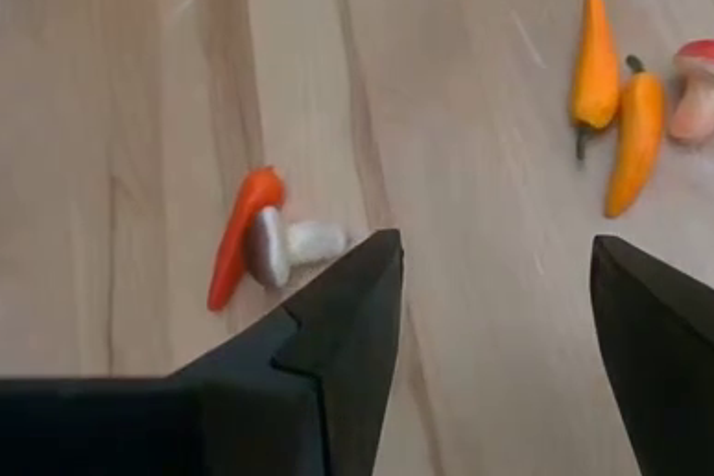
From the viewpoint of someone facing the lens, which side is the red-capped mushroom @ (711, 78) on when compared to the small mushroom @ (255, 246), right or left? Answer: Left.
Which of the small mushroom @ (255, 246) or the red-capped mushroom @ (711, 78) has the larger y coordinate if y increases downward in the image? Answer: The small mushroom.
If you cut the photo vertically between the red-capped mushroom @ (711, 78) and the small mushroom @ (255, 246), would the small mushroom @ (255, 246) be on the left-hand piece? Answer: Yes.
